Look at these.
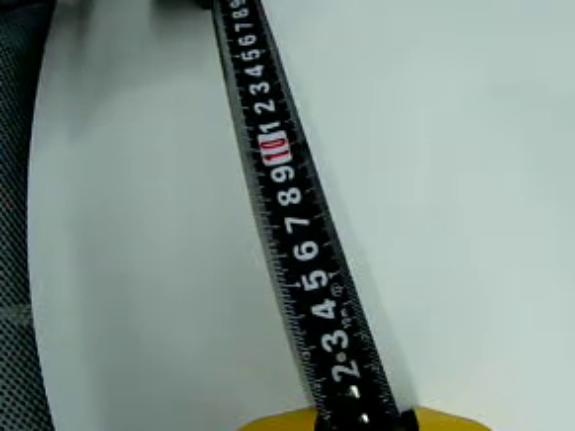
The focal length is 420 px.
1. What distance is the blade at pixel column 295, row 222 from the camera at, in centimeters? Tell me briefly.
Close to 12.8 centimetres.
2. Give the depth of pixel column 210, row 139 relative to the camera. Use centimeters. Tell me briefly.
Close to 17.1 centimetres.
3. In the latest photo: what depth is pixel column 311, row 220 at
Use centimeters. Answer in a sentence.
I'd say 12.7 centimetres.
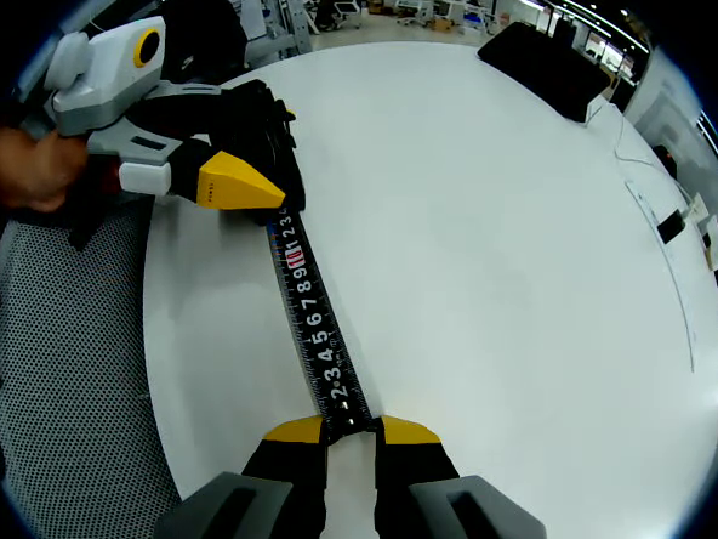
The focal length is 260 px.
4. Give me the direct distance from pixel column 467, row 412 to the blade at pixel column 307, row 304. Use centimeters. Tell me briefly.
Straight line: 10.7 centimetres.
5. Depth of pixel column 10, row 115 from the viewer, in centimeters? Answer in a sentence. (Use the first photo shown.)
It's roughly 21.4 centimetres from the lens.
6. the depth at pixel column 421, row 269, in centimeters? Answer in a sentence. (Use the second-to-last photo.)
It's roughly 13.5 centimetres from the lens.
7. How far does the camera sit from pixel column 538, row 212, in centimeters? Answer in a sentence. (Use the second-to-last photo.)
It's about 13.0 centimetres away.
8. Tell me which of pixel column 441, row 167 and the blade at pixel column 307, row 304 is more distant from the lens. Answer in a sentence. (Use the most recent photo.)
Pixel column 441, row 167 is further.
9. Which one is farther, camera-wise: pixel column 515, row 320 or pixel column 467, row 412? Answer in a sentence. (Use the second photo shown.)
It's pixel column 515, row 320.
